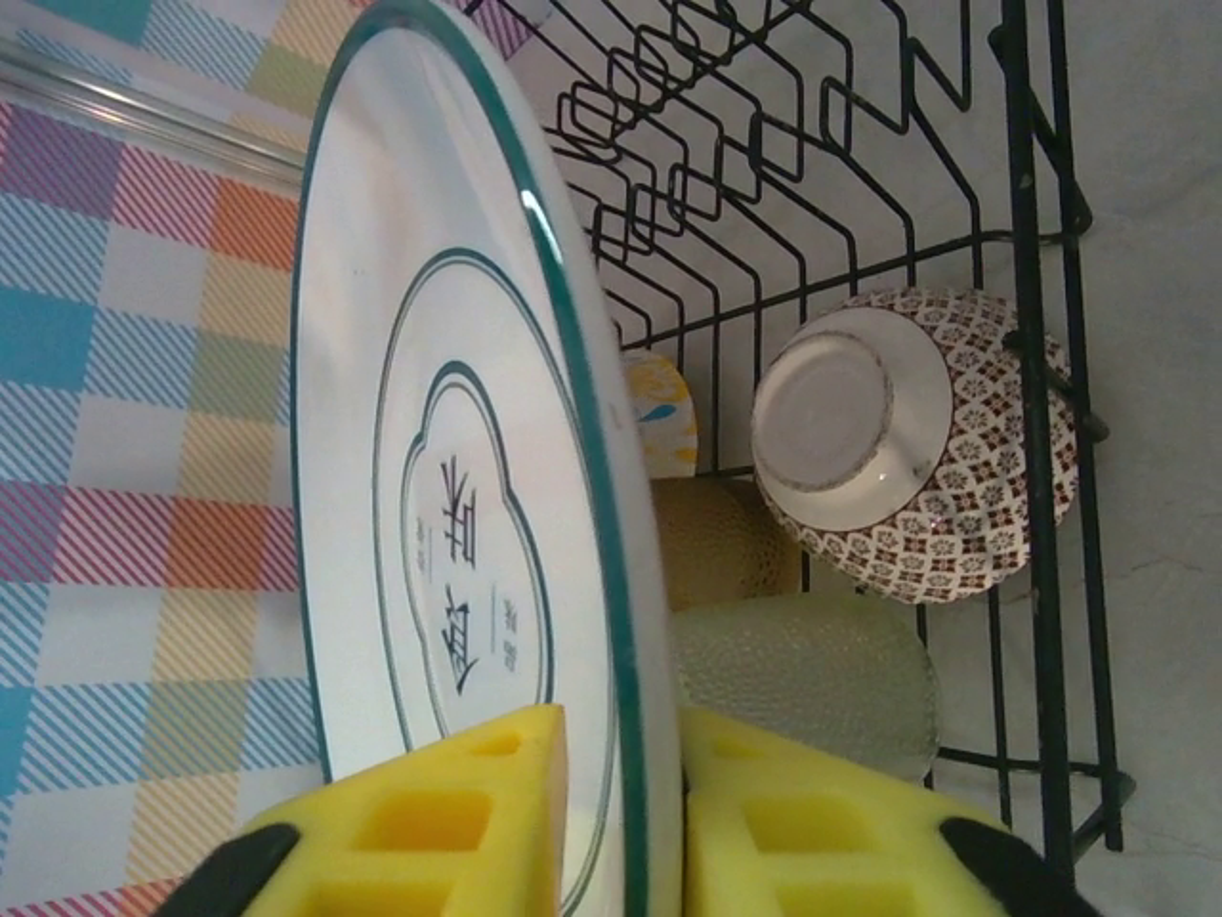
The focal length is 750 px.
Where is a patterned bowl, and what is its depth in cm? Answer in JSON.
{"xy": [888, 405], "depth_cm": 22.2}
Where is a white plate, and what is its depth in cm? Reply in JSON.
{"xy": [478, 516], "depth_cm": 14.3}
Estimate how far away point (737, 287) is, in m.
0.376
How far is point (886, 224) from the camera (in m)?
0.323
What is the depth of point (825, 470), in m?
0.235
